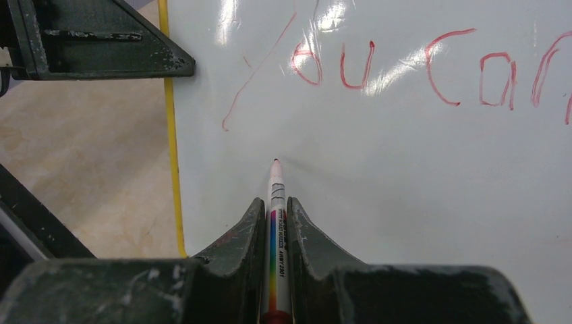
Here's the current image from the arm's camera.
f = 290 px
State how much farther from the camera the spot at pixel (148, 250) is than the marker at (276, 185).
=> Around 143 mm deeper.
Quick one: depth of the red words at (369, 62)?
=> Estimated at 184 mm.
Answer this for the image: the spot at pixel (204, 90) closer to the camera than the spot at pixel (499, 60)? Return a boolean.
=> false
